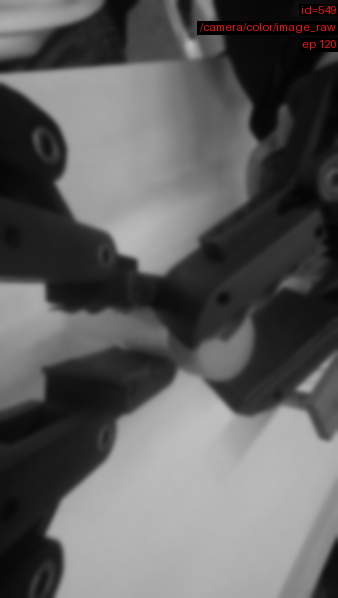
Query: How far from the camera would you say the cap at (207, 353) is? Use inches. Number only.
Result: 3.5
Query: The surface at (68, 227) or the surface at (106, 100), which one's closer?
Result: surface at (68, 227)
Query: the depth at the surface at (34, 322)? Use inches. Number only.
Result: 7.4
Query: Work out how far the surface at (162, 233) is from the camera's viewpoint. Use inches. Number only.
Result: 9.8
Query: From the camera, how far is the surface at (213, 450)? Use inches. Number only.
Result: 10.6
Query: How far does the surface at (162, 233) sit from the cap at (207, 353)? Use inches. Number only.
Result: 7.0
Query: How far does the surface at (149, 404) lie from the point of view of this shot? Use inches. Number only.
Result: 9.2
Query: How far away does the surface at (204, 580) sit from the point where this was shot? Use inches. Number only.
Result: 10.0
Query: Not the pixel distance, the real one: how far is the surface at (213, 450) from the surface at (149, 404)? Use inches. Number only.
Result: 3.3
